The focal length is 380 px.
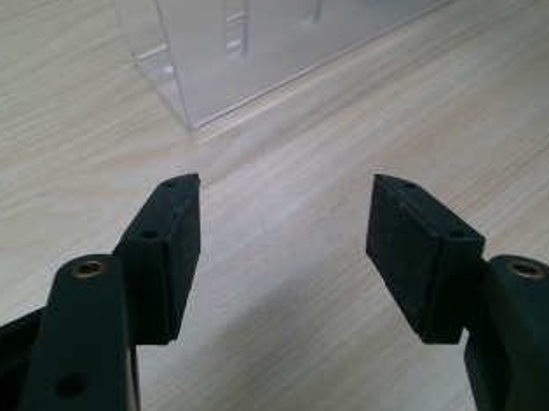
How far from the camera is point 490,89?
0.196 m

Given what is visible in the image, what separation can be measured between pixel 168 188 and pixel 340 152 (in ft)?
0.320

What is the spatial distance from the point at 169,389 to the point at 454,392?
9.1 cm

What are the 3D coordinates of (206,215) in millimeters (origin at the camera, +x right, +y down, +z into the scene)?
(-28, 4, 157)

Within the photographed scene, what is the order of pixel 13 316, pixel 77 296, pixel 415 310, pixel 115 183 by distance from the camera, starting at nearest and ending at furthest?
pixel 77 296, pixel 415 310, pixel 13 316, pixel 115 183

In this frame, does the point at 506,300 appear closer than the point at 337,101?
Yes

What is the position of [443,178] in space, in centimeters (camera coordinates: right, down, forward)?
(7.3, -1.2, 16.7)

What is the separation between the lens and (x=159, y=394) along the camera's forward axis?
121 mm

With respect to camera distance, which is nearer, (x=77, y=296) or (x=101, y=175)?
(x=77, y=296)

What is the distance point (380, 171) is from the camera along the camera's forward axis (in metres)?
0.169

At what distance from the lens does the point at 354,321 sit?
0.133 metres

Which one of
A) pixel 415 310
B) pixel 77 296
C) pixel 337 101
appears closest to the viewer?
pixel 77 296

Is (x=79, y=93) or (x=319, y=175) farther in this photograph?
(x=79, y=93)

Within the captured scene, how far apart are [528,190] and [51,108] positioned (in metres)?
0.229

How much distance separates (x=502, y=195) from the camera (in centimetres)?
16.2

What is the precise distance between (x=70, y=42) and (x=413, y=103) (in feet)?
0.650

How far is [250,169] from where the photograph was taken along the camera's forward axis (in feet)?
0.555

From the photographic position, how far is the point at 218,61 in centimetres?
15.7

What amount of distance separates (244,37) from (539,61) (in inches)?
6.44

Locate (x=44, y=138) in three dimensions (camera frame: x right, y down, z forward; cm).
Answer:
(-11.2, -3.3, 17.9)

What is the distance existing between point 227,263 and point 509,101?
0.162 m

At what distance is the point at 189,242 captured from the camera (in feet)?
0.311

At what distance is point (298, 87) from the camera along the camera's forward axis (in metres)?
0.197
